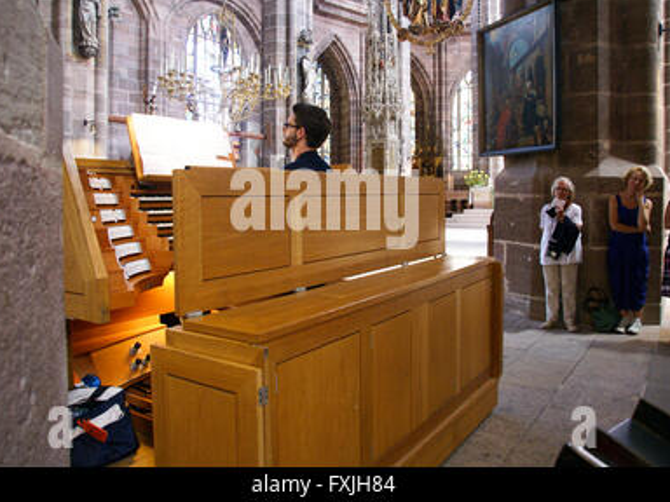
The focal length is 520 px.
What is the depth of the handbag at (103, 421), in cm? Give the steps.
Opposite edges: (103, 385), (103, 466)
Physical size ≈ 31.6 cm
Size in pixels = 466 - 385 = 81 px
Depth = focal length * physical size / size in pixels = 520 * 31.6 / 81 = 202.9 cm
